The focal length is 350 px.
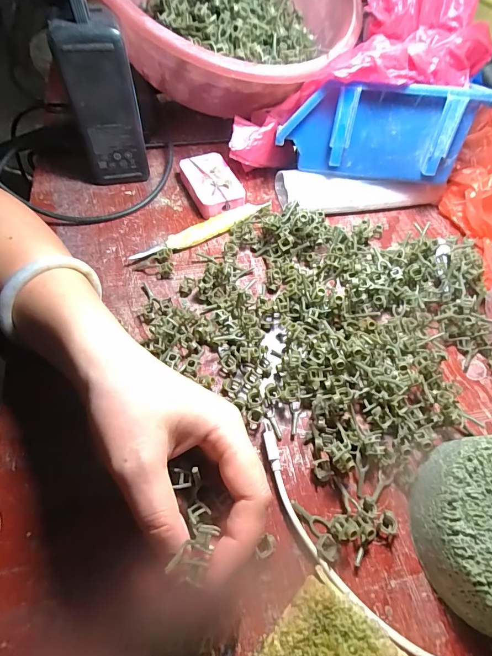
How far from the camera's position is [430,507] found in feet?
0.686

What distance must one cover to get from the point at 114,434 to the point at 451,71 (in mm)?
374

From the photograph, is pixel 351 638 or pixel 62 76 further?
pixel 62 76

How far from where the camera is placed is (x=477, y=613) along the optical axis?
189 mm

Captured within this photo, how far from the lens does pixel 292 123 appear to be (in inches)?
12.44

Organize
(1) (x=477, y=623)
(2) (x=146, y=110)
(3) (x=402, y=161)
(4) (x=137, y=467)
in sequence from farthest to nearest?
(2) (x=146, y=110), (3) (x=402, y=161), (1) (x=477, y=623), (4) (x=137, y=467)

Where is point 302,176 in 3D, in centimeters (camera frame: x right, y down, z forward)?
(5.6, -15.1, 35.1)

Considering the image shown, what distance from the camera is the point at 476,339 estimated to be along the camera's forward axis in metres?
0.288

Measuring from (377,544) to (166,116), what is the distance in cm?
46.4

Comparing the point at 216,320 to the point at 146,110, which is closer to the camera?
the point at 216,320

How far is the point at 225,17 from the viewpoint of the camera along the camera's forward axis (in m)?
0.303

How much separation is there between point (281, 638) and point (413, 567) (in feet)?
0.323

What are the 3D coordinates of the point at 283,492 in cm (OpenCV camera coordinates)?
(2.4, 10.5, 22.6)

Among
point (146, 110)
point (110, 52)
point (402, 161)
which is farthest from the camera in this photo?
point (146, 110)

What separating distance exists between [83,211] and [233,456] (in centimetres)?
29.0

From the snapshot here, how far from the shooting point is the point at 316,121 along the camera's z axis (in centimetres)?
31.3

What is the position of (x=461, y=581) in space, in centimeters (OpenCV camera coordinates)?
(11.5, 13.5, 18.9)

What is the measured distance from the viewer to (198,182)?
351 millimetres

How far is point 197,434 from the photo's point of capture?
0.586 feet

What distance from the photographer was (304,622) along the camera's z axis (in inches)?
6.60

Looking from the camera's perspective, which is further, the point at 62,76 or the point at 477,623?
the point at 62,76

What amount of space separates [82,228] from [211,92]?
175 millimetres

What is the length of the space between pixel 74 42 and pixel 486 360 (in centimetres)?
39.8
